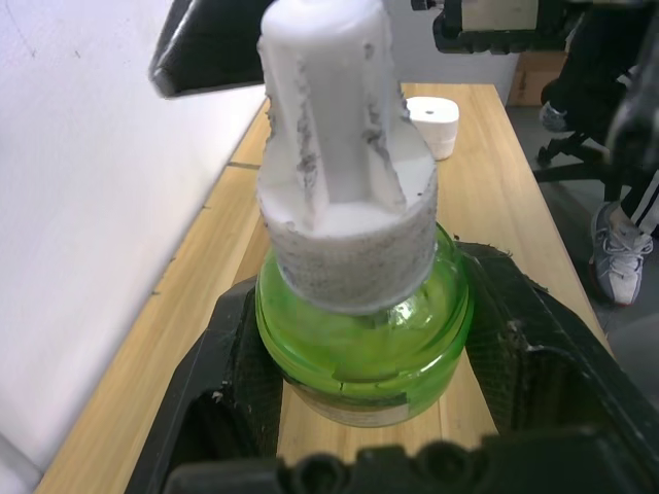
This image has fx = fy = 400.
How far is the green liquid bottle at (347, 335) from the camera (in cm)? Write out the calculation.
Actual size ≈ 3.7 cm
Opposite edges: (265, 347), (473, 317)
Apparent size = √((473 − 265)² + (347 − 317)²) = 210 px
Depth = focal length × actual size / apparent size = 400 × 3.7 / 210 = 7.0 cm
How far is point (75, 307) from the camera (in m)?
0.287
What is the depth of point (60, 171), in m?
0.259
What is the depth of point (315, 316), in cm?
6.6
